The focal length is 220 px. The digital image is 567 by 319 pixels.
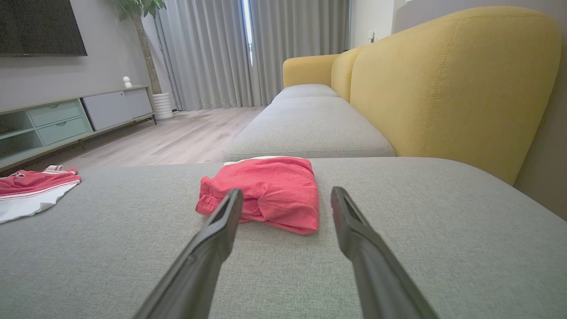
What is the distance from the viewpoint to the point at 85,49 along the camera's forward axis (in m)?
2.155

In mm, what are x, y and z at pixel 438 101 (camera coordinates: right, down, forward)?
(383, -189, 533)

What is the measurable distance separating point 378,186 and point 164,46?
13.872ft

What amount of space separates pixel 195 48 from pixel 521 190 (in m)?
4.054

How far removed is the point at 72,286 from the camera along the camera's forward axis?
0.223 meters

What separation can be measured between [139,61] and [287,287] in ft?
12.712

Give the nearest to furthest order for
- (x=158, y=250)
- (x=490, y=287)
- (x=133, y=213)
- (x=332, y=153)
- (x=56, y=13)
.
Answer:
1. (x=490, y=287)
2. (x=158, y=250)
3. (x=133, y=213)
4. (x=332, y=153)
5. (x=56, y=13)

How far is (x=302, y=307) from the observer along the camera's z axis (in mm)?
193

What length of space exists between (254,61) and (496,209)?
370.7 centimetres

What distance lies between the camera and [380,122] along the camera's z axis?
844 millimetres

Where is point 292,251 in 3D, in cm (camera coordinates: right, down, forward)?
(0.9, 8.2, 24.3)

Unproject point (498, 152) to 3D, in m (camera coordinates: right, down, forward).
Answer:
(0.559, -0.067, 0.550)

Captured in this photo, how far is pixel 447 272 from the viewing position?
211mm

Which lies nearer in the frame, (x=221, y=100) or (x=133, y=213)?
(x=133, y=213)

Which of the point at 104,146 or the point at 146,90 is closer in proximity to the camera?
the point at 104,146

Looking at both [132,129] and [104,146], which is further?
[132,129]

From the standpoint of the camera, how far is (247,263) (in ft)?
0.765

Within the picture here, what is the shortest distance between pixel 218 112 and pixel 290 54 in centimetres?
142.2

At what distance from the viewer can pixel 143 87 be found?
263.9 centimetres

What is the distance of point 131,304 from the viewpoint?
8.05 inches

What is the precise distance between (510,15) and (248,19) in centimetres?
352.7

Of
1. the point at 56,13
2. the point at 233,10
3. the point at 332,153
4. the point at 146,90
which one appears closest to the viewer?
the point at 332,153

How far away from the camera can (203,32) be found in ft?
10.811
